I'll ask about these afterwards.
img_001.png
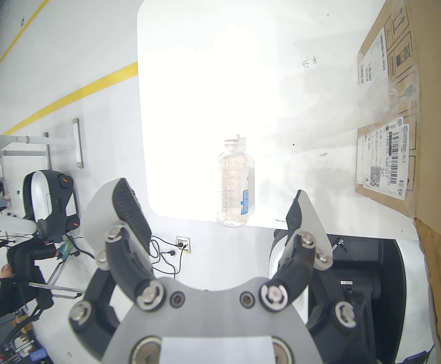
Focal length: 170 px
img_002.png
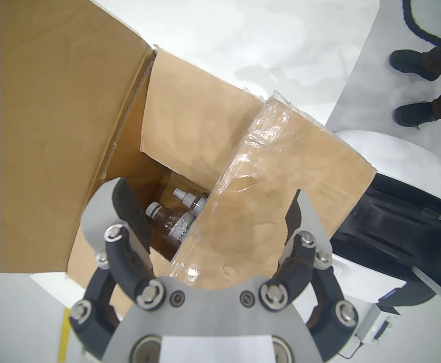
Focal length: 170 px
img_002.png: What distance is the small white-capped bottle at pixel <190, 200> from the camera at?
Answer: 288 millimetres
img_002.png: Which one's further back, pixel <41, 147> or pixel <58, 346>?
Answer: pixel <58, 346>
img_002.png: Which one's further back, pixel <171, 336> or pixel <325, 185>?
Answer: pixel <325, 185>
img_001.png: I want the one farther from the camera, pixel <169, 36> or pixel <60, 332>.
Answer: pixel <60, 332>
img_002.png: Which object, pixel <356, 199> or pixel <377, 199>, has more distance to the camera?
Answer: pixel <377, 199>
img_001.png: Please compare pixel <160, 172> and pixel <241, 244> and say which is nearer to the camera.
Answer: pixel <160, 172>
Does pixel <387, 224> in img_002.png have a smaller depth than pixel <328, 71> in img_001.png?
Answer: no
